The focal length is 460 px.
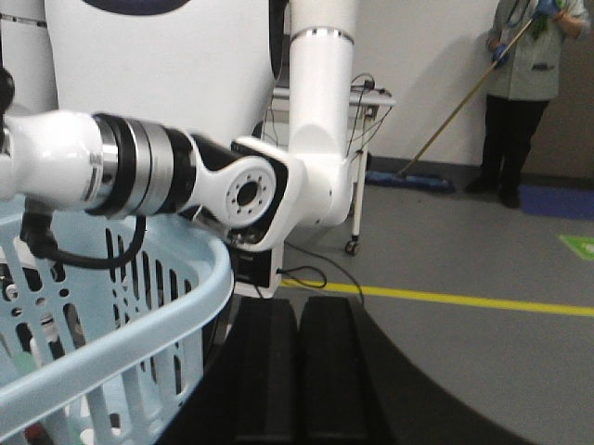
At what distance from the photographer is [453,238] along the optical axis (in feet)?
8.358

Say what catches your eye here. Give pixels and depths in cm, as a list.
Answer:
- light blue basket [112,335]: 23.4 cm

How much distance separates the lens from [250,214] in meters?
0.304

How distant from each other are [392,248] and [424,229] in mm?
355

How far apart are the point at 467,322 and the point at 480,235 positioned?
2.966 ft

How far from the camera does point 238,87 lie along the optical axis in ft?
1.953

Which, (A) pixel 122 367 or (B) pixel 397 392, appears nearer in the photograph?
(B) pixel 397 392

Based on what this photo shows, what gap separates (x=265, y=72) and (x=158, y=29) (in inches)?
5.87

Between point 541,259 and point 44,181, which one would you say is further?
point 541,259

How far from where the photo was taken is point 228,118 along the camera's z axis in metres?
0.603

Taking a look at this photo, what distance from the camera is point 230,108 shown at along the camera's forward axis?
1.969 feet

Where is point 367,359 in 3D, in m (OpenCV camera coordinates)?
(0.014, 0.030, 0.090)

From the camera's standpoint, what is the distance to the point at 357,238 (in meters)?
2.278

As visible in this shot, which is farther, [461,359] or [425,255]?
[425,255]

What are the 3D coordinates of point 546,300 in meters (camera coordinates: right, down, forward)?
(1.103, 0.412, 2.028)

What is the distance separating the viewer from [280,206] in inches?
13.69

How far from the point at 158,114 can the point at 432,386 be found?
0.552 m

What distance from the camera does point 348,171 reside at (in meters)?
0.544
